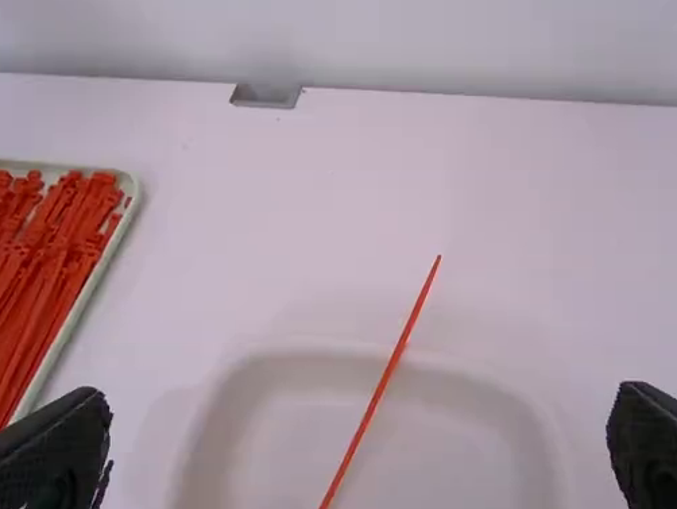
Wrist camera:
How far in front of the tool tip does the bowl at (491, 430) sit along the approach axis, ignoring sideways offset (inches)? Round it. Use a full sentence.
Looking down the gripper's axis, the fingertips are behind the bowl at (491, 430) by 5 in.
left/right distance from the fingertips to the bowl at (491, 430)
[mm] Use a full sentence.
The side-to-side move that centers the gripper on the bowl at (491, 430) is 71 mm right.
